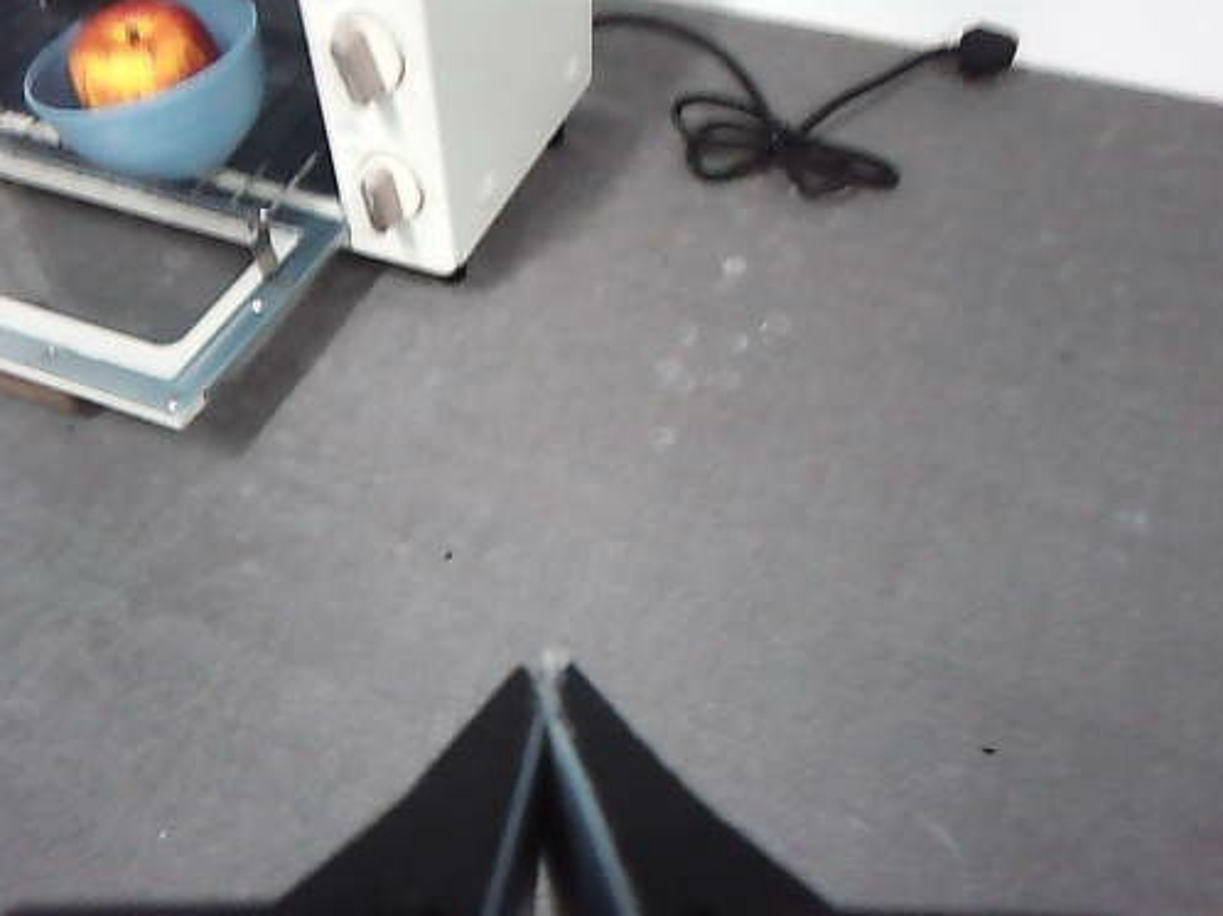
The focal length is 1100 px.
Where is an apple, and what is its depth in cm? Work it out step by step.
Pixel: (141, 47)
Edge pixels: (70, 77), (198, 19)
Size in pixels = sqrt((198 - 70)^2 + (77 - 19)^2) = 141 px
Physical size ≈ 6.7 cm
Depth = focal length * physical size / size in pixels = 1100 * 6.7 / 141 = 52.3 cm
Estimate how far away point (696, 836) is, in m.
0.089
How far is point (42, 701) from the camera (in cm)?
47.7
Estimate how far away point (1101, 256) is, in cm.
64.4
